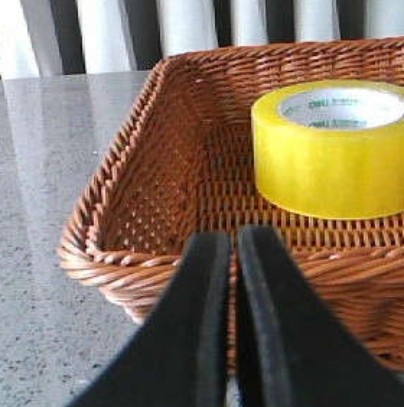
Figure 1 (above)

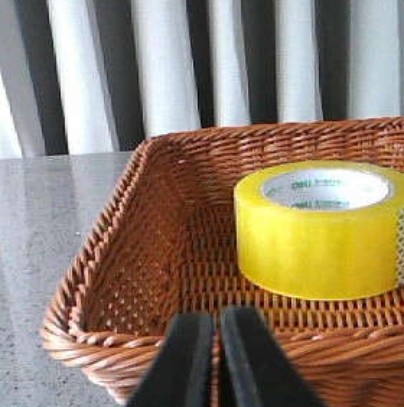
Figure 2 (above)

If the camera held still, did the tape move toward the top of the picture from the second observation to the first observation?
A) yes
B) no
A)

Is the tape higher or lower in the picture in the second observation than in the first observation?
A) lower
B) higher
A)

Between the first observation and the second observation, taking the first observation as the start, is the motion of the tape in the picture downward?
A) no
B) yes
B)

